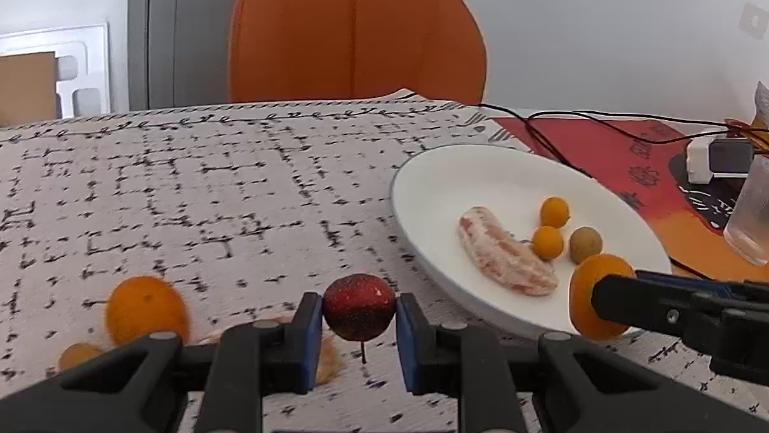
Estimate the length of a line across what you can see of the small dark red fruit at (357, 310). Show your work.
Actual size: about 2.1 cm
Endpoints: (352, 341), (365, 274)
Size in pixels = sqrt((365 - 352)^2 + (341 - 274)^2) = 68 px
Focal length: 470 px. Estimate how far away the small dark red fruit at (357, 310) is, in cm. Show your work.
Distance = focal length * actual size / size in pixels = 470 * 2.1 / 68 = 14.5 cm
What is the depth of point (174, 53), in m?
1.490
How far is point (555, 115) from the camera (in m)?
0.620
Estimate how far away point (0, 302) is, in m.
0.198
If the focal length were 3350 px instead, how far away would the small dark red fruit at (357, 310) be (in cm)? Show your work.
Distance = focal length * actual size / size in pixels = 3350 * 2.1 / 68 = 103.5 cm
